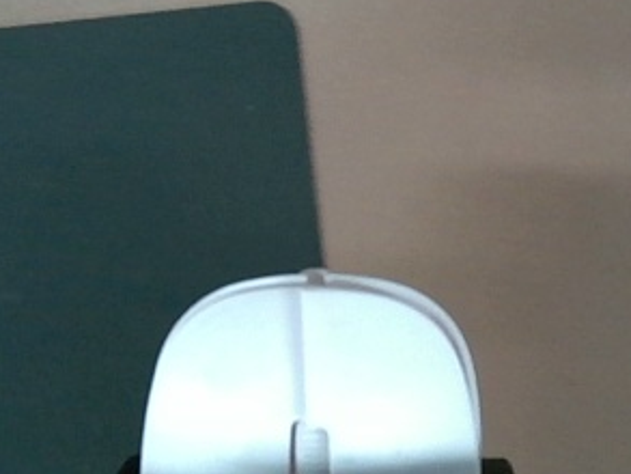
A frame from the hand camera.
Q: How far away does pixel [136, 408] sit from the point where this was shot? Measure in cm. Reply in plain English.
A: The distance between the lens and pixel [136, 408] is 30.8 cm.
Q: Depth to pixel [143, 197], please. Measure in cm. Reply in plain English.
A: Relative to the camera, pixel [143, 197] sits at a depth of 28.3 cm.
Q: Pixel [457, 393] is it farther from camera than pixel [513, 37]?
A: No
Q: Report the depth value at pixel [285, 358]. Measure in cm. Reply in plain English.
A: The depth of pixel [285, 358] is 13.2 cm.
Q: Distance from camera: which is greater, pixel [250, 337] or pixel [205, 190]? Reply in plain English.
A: Between pixel [205, 190] and pixel [250, 337], the one that lies farther from the camera is pixel [205, 190].
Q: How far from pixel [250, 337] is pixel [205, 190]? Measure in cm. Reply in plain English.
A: From pixel [205, 190] to pixel [250, 337] it is 15.2 cm.
